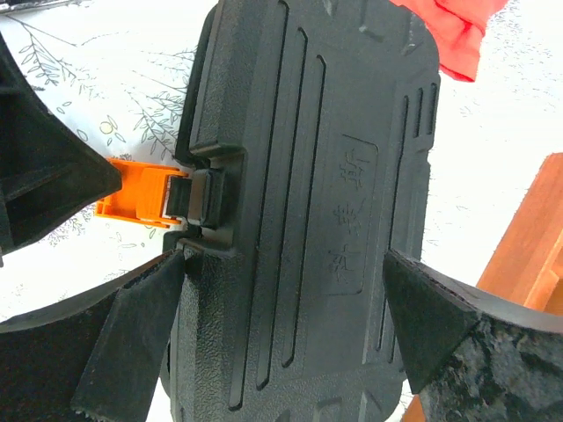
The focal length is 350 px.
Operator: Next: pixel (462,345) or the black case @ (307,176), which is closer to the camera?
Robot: pixel (462,345)
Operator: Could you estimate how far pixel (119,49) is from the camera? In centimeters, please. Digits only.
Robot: 21.1
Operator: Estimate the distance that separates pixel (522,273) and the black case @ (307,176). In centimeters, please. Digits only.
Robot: 23.8
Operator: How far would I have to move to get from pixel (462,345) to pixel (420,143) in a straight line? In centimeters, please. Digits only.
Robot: 13.5
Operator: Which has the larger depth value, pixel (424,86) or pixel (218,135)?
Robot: pixel (424,86)
